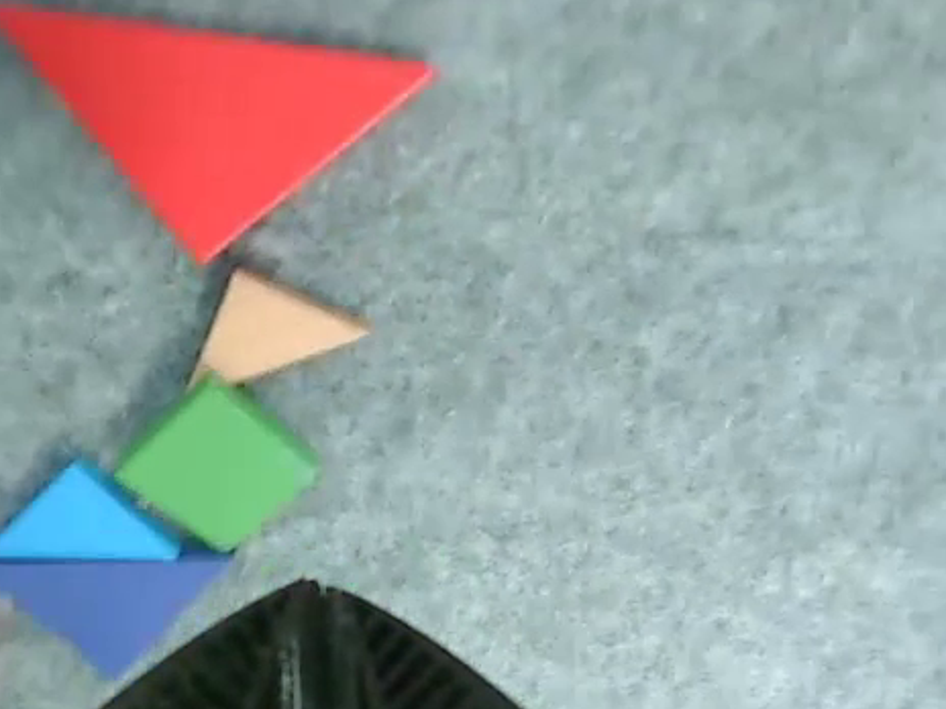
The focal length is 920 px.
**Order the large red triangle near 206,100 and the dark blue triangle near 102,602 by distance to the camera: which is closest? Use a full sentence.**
Between the dark blue triangle near 102,602 and the large red triangle near 206,100, the nearer to the camera turns out to be the large red triangle.

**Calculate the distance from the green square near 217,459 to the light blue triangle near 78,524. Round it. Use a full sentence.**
Between the green square and the light blue triangle near 78,524, the distance is 0.04 metres.

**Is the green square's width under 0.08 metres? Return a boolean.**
true

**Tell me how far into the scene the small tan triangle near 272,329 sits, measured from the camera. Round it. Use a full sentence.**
The small tan triangle near 272,329 lies at roughly 0.21 metres from the camera.

